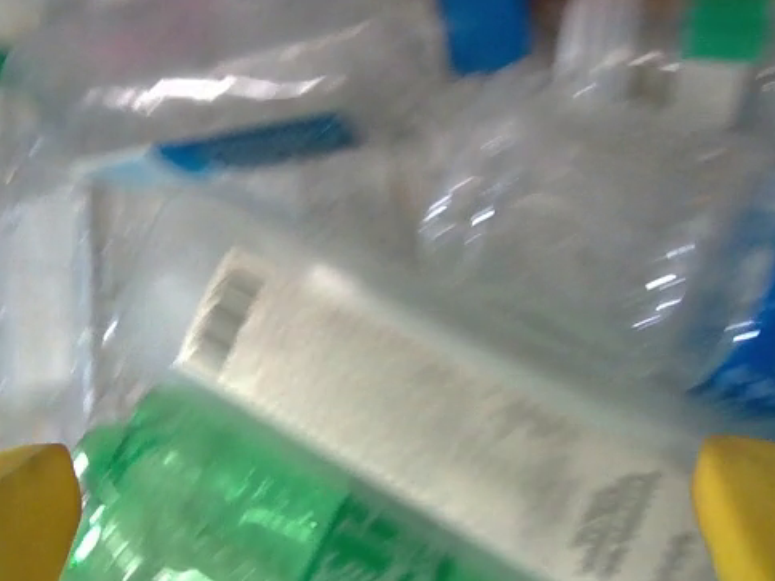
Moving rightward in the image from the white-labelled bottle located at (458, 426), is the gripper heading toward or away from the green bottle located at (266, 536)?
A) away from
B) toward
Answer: A)
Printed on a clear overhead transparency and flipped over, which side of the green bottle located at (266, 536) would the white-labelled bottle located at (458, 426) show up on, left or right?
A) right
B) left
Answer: B)
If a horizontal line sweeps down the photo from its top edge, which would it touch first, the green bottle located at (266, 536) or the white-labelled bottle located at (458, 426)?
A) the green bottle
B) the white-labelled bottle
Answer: B)
